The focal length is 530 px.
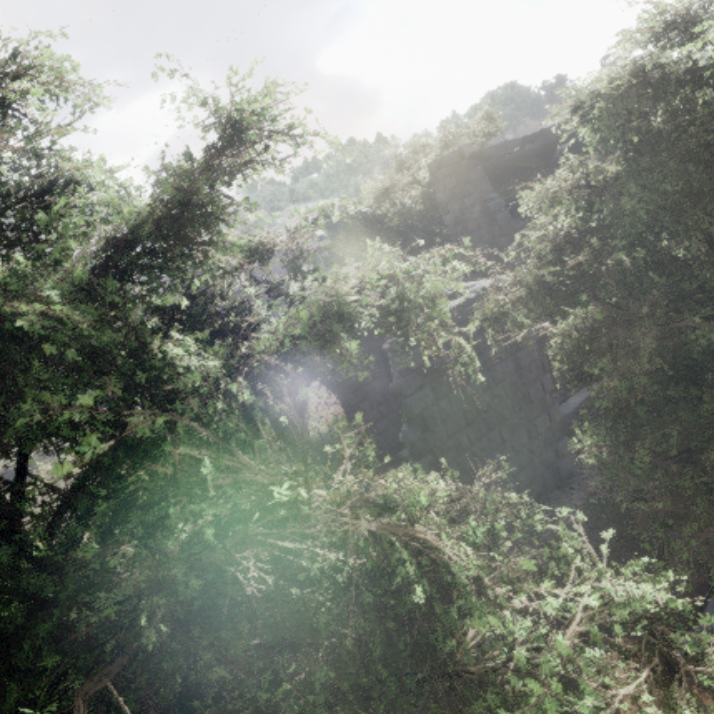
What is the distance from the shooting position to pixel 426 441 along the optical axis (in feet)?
35.8

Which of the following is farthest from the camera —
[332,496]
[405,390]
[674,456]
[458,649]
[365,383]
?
[365,383]

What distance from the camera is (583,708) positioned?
2.38 metres

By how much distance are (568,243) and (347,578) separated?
712 centimetres

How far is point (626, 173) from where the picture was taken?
19.6 feet

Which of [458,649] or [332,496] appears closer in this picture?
[332,496]

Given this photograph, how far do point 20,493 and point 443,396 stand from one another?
7.91 metres

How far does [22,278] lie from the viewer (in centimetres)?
307

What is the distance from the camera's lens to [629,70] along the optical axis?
6222 millimetres

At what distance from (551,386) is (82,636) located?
12189 millimetres

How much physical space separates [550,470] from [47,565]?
11640 mm

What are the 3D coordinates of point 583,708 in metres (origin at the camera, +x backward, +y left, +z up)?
(-2.38, -0.92, -1.43)

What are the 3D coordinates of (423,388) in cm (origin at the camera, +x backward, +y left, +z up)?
(-1086, -131, -60)

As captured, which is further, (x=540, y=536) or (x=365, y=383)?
(x=365, y=383)

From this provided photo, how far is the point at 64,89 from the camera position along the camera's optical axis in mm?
3911

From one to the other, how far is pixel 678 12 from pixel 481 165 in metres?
12.6

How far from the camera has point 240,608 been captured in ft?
8.74

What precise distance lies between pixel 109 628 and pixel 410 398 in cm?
841

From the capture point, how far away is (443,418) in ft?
36.7

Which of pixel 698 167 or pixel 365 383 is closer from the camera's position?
pixel 698 167

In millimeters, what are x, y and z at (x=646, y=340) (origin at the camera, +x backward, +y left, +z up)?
(-5187, -2724, 179)

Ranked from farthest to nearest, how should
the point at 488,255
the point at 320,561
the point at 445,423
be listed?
the point at 488,255
the point at 445,423
the point at 320,561

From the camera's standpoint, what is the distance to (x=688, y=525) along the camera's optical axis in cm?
454
